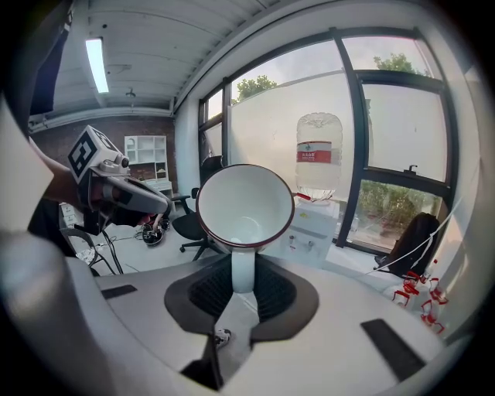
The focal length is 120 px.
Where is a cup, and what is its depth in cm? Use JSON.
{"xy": [245, 204], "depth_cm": 11.2}
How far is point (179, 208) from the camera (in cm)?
260.8
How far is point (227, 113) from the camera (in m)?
1.619
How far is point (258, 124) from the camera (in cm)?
135.4
